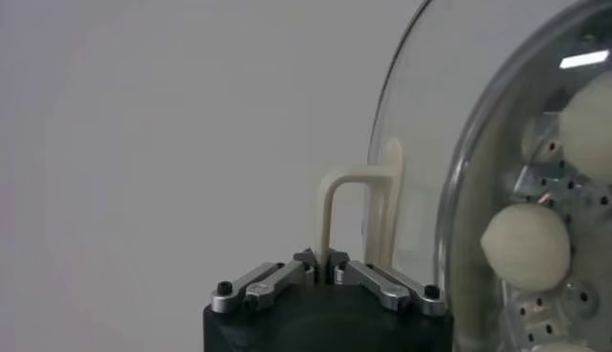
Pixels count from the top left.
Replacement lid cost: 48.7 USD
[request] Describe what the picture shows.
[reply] A black gripper is at the cream handle of a clear lid that's tilted up on its side, with round whitish items and holed metal on the right, against a plain grey background.
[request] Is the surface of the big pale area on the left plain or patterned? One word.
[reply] Plain
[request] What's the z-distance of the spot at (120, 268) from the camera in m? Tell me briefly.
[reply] 0.544 m, roughly.
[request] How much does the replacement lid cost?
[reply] 48.7 USD
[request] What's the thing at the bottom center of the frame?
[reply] It's a black robot gripper with silver metal linkages.
